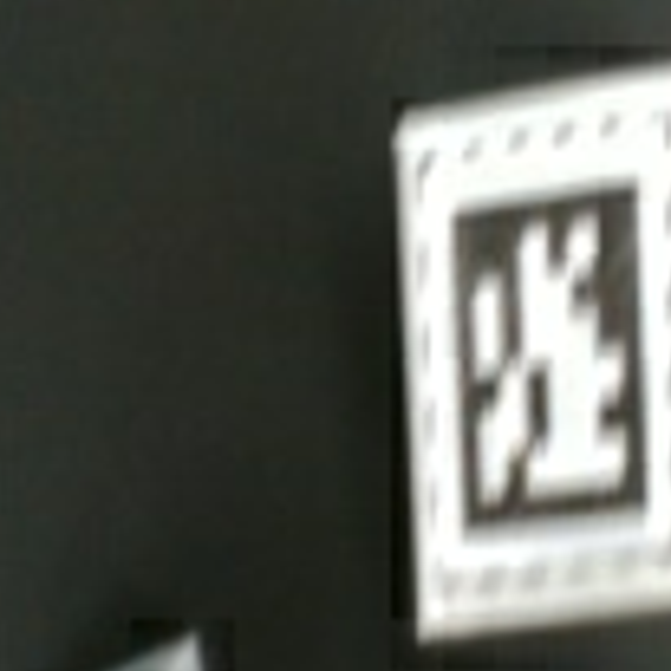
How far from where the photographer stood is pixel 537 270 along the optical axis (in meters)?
0.106

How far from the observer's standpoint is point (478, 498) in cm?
10.9

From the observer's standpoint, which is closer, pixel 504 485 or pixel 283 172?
pixel 504 485

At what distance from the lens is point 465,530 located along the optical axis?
0.359 feet

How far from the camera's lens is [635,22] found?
5.18 inches

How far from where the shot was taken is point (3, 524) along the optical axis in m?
0.155

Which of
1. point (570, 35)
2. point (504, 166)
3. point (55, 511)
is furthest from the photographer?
point (55, 511)

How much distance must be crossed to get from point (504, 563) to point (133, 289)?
0.064 metres

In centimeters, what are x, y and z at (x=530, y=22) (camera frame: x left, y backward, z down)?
(-2.6, -13.4, -2.3)

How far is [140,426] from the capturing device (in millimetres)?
150

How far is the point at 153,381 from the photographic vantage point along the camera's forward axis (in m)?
0.149

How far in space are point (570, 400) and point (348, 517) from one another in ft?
0.149

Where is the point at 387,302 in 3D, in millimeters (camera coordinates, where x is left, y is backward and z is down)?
(-7, -141, -3)

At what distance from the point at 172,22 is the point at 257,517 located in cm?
4.0

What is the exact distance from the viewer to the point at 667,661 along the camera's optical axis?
0.445ft

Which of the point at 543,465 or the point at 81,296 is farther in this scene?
the point at 81,296

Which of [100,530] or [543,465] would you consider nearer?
[543,465]

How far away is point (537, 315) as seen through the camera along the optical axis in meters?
0.107

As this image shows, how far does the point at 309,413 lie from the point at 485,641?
30 mm

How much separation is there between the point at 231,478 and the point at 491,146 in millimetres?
56

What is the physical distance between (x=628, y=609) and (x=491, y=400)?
0.132 feet

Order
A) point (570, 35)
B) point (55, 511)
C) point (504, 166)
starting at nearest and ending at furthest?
point (504, 166) < point (570, 35) < point (55, 511)

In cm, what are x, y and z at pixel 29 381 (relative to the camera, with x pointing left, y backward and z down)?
(4.3, -15.3, 0.4)
